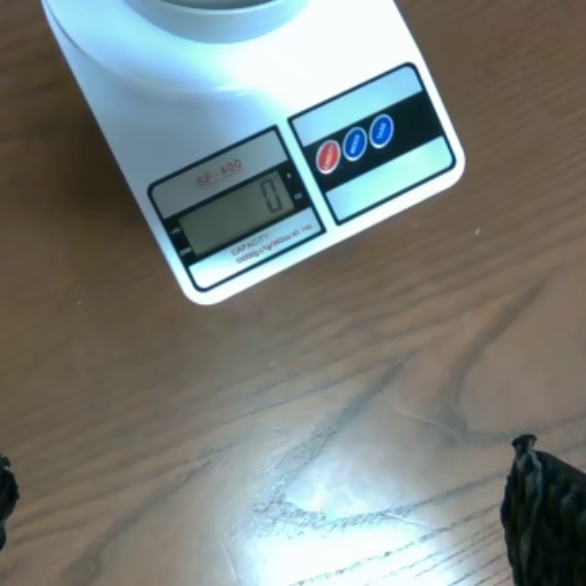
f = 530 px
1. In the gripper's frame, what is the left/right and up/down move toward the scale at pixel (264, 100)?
0.001 m right, then 0.045 m up.
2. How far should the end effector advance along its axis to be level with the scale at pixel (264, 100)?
0.189 m.
